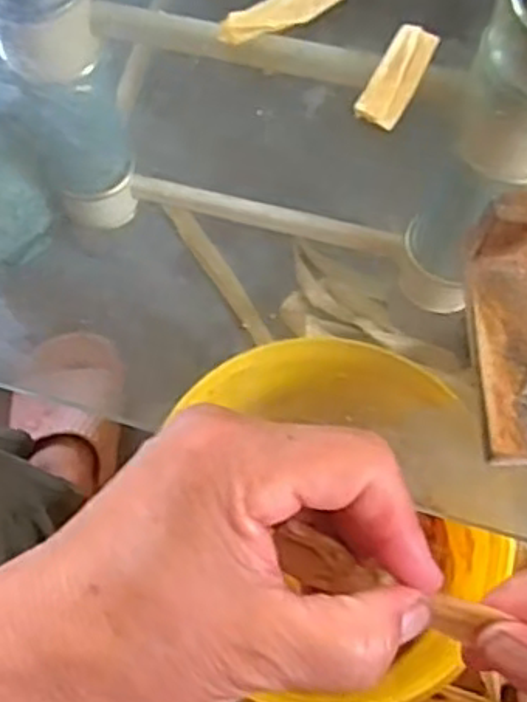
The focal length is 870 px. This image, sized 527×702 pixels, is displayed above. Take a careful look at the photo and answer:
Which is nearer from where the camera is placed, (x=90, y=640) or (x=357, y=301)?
(x=90, y=640)

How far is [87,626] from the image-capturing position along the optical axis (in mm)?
207

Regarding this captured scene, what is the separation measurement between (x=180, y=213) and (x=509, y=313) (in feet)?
1.794

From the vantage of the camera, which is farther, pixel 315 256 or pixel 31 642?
pixel 315 256

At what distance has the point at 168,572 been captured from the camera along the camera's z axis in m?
0.209

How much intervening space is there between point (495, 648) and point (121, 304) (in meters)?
0.710

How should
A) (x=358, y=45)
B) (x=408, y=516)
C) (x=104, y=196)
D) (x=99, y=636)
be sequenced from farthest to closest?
(x=104, y=196)
(x=358, y=45)
(x=408, y=516)
(x=99, y=636)

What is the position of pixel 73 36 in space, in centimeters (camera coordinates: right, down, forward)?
(-13.3, -22.0, 59.6)

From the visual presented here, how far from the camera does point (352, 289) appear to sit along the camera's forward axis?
0.901 meters

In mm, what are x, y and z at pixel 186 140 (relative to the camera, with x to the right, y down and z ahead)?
(-82, -224, 916)

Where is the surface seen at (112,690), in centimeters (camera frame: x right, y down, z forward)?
(-3.6, 8.2, 20.8)

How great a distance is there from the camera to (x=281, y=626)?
0.212 meters

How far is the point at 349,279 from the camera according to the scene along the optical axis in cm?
91.0

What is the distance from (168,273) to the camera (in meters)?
0.901

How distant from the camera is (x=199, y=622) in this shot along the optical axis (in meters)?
0.208

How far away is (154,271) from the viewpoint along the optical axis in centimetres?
89.9

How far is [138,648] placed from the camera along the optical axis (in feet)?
0.676

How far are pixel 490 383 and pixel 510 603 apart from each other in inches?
6.27

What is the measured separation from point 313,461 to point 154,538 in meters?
0.044

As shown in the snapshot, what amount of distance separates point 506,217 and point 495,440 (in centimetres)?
9.5

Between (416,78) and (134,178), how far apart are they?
42.8cm

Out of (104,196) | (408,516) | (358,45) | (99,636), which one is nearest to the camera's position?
(99,636)

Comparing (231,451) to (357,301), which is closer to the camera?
(231,451)
